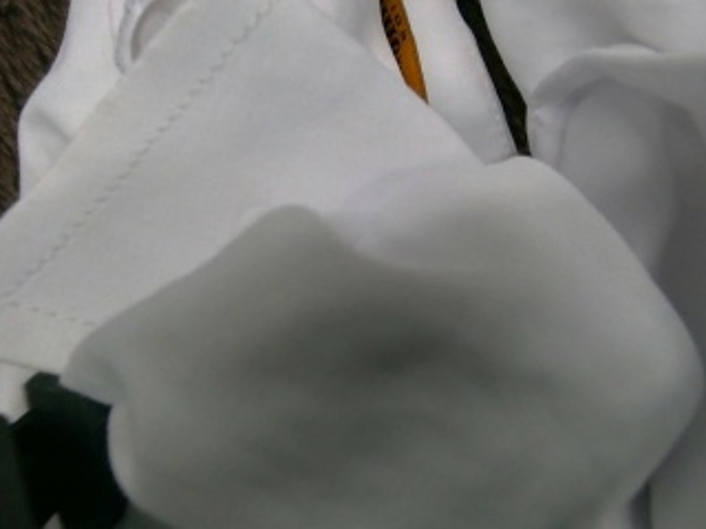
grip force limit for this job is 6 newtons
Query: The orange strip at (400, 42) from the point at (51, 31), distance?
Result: About 2.8 inches
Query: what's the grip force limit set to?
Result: 6 newtons
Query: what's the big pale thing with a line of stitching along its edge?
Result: white fabric
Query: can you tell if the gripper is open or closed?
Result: can't tell from this view
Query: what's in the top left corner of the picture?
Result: a brown, fuzzy-looking surface
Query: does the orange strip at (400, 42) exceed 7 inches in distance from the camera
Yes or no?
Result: No
